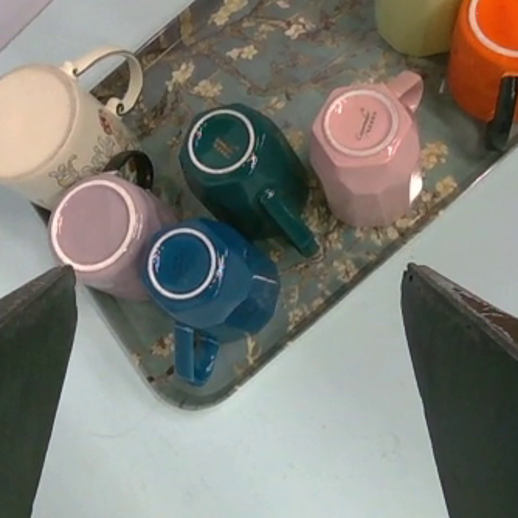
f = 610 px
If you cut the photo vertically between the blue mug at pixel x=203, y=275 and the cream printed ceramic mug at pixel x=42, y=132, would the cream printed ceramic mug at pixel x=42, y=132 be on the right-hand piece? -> no
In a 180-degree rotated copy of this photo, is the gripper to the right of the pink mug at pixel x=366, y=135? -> yes
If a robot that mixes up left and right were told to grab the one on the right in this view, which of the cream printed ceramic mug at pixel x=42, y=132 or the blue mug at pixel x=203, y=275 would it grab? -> the cream printed ceramic mug
